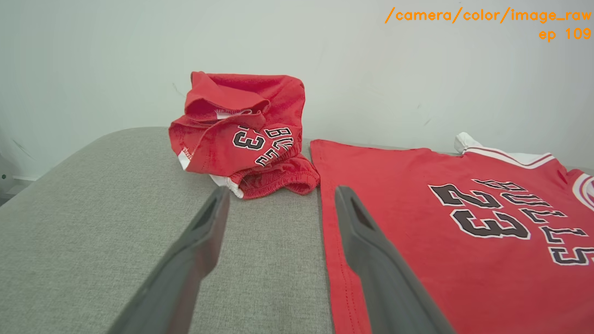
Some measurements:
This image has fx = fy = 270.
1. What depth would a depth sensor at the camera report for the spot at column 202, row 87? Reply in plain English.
The depth at the spot at column 202, row 87 is 27.1 centimetres.
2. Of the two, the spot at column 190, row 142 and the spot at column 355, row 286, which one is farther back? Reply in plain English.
Comparing the spot at column 190, row 142 with the spot at column 355, row 286, the object at greater depth is the spot at column 190, row 142.
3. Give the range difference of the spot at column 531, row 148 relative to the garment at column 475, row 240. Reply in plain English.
The spot at column 531, row 148 is more remote from the camera than the garment at column 475, row 240 by 39.8 centimetres.
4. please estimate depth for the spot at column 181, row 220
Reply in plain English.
The spot at column 181, row 220 appears at a camera distance of 24.1 centimetres.
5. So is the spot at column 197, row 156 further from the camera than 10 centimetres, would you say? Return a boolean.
true
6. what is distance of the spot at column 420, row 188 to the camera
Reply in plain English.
The spot at column 420, row 188 lies at roughly 32.2 centimetres from the camera.
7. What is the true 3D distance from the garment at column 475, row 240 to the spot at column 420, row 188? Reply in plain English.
The distance from the garment at column 475, row 240 to the spot at column 420, row 188 is 8.2 centimetres.
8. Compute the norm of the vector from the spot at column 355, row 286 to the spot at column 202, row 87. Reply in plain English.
Taking depth into account, the spot at column 355, row 286 and the spot at column 202, row 87 are 23.6 centimetres apart.
